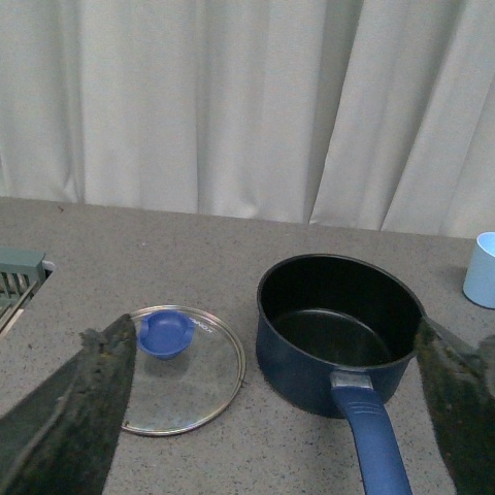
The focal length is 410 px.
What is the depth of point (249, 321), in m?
0.504
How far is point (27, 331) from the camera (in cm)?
47.2
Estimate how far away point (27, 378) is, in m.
0.416
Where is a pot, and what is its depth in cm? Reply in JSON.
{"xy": [340, 320], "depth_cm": 50.7}
